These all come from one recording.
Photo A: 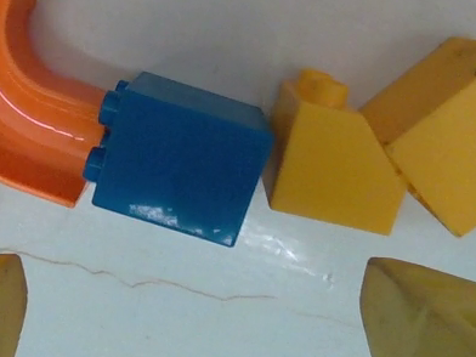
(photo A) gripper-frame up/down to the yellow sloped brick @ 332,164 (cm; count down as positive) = -0.8
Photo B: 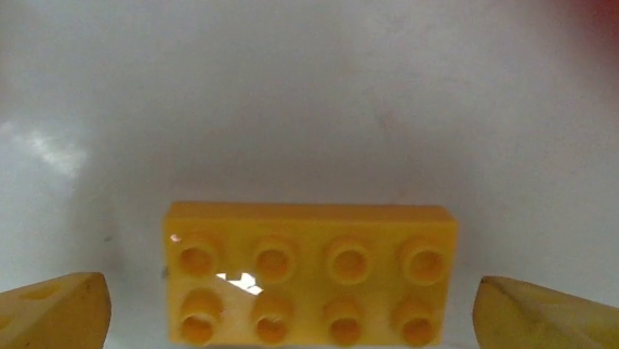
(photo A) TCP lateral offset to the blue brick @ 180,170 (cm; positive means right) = -0.4
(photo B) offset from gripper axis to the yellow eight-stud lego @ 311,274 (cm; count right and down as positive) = [0.4, -0.6]
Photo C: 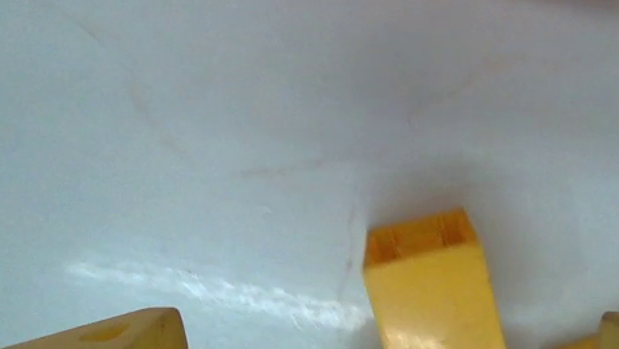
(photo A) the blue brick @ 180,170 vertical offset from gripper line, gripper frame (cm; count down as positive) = -0.6
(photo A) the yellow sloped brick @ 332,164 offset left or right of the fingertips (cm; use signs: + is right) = 3.3
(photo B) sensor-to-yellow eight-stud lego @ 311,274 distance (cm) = 9.2
